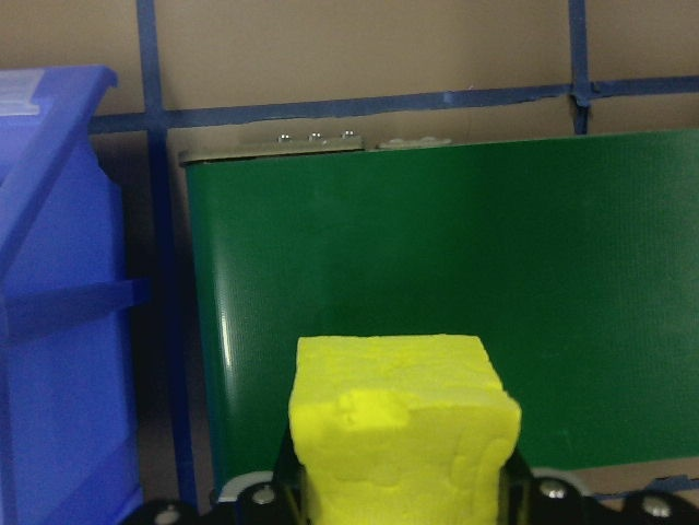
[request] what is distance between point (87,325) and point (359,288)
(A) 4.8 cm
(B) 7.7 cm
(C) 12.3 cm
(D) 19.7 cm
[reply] C
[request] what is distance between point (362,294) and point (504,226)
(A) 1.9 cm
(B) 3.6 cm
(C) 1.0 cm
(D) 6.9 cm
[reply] D
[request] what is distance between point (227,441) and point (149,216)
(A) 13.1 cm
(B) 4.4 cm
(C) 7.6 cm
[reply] A
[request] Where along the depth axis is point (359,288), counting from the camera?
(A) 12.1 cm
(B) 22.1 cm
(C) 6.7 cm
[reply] B
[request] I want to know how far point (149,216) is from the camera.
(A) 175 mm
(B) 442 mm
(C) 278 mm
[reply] C
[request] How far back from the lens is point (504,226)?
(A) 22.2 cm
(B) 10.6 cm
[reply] A
